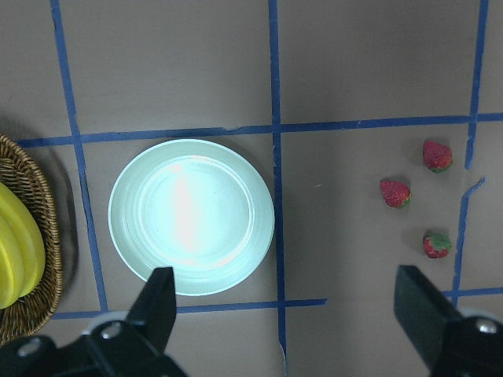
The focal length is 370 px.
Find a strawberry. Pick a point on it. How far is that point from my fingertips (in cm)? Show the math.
Where the fingertips would meet: pixel (284, 276), depth ≈ 15.9 cm
Strawberry: pixel (395, 192), depth ≈ 43.9 cm
Ahead = object depth − fingertip depth = 43.9 − 15.9 = 28.0 cm
Right of the fingertips ≈ 15.3 cm
Down from the fingertips ≈ -3.3 cm
Distance = √(ahead² + right² + down²) = √(28.0² + 15.3² + (-3.3)²) = 32.1 cm
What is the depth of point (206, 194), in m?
0.451
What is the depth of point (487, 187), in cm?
46.8
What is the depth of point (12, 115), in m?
0.429
